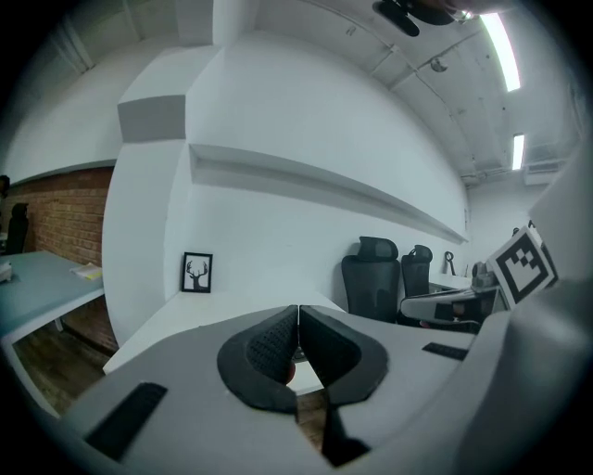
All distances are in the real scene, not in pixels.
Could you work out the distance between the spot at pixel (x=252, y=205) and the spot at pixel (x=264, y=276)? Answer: 402 millimetres
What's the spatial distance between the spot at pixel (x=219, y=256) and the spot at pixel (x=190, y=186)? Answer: 408 millimetres
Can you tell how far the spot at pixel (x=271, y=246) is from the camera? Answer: 781 millimetres
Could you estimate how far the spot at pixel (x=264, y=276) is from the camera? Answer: 764 millimetres
